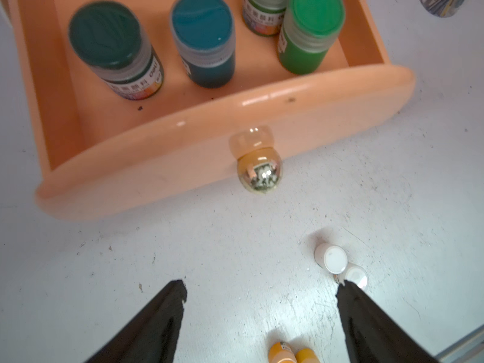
the peach drawer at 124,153 sideways distance from gripper (centimeters; count right as positive) = -4
the green paint can at 314,20 left/right from fingers (centimeters; count right as positive) = 3
forward reach from the fingertips to the green paint can at 314,20 (centimeters) = 8
